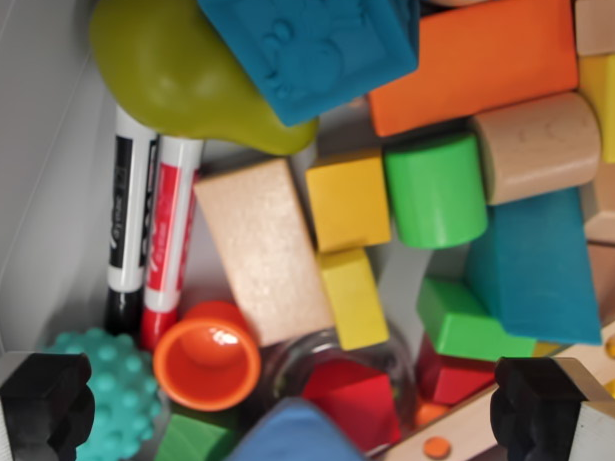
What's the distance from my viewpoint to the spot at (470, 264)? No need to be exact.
Around 26 centimeters.
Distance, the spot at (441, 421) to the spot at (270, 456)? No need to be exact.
9 centimeters or so.
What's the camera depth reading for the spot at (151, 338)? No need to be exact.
26 centimeters or so.
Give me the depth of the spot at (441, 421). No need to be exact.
About 25 centimeters.
